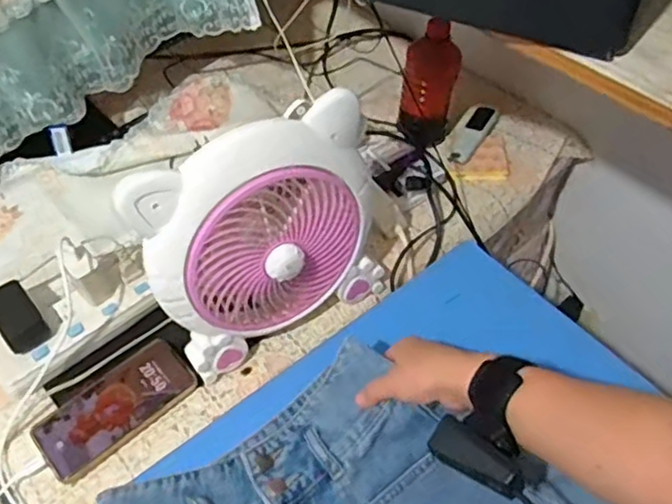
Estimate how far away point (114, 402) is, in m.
0.67
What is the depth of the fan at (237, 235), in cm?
65.2
